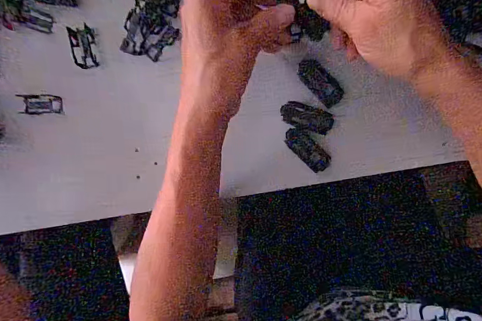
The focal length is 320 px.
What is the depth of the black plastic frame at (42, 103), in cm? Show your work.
Edge pixels: (17, 97), (61, 97)
True size ~ 4.6 cm
Apparent size = 61 - 17 = 44 px
Depth = focal length * true size / apparent size = 320 * 4.6 / 44 = 33.5 cm
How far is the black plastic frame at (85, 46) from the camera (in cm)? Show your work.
Edge pixels: (84, 23), (92, 68)
True size ~ 4.7 cm
Apparent size = sqrt((92 - 84)**2 + (68 - 23)**2) = 46 px
Depth = focal length * true size / apparent size = 320 * 4.7 / 46 = 32.7 cm
